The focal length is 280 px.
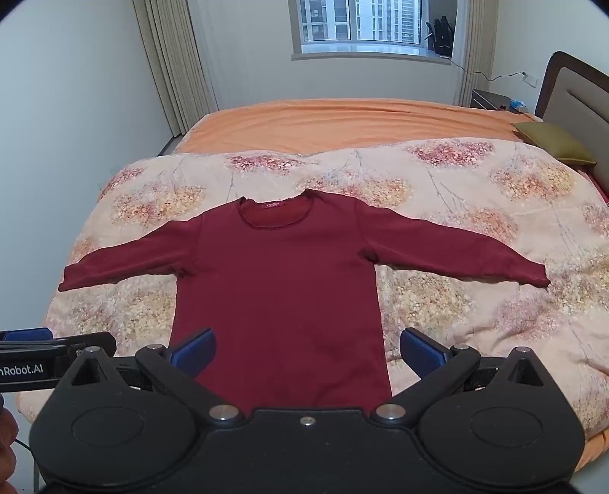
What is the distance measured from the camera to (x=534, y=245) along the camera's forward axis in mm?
537

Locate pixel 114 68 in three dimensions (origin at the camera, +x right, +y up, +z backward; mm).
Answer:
(-1488, 1480, -1397)

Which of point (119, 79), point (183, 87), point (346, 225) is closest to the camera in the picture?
point (346, 225)

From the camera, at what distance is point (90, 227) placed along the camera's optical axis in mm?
649

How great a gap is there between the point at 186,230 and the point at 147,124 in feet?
6.839

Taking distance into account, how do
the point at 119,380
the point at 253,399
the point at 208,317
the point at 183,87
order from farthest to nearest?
the point at 183,87, the point at 208,317, the point at 253,399, the point at 119,380

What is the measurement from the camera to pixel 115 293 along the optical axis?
529mm

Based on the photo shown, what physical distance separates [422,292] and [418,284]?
18 mm

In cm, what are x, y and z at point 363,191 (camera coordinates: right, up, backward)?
(13.5, 17.5, -68.1)

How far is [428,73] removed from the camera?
2.082m

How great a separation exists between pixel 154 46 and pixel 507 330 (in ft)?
9.850

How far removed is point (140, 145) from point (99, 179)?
1.965ft

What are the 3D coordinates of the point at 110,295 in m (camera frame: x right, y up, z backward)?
(-0.450, -0.077, -0.526)

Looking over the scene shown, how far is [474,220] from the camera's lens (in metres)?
0.590

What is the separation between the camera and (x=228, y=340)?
0.471 m

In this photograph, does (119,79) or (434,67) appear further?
(434,67)

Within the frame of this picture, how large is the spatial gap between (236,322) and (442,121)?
1.313 m

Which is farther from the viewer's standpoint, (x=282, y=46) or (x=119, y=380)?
(x=282, y=46)

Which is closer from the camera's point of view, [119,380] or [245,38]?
[119,380]

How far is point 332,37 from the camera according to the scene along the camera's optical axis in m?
2.165

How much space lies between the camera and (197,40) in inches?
69.86

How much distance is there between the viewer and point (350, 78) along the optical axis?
7.178 ft

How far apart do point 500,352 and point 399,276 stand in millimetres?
249
